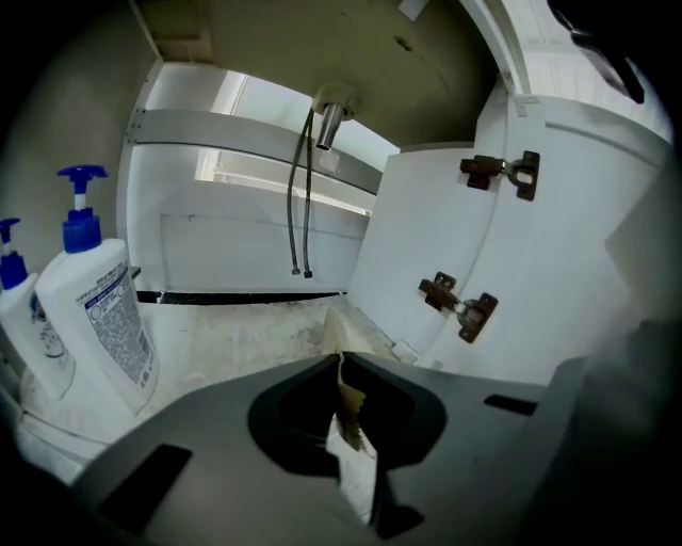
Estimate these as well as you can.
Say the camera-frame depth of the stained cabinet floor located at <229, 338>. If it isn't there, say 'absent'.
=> Approx. 0.185 m
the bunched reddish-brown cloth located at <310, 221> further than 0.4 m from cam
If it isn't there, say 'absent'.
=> absent
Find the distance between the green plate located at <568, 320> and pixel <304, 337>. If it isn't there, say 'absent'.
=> absent
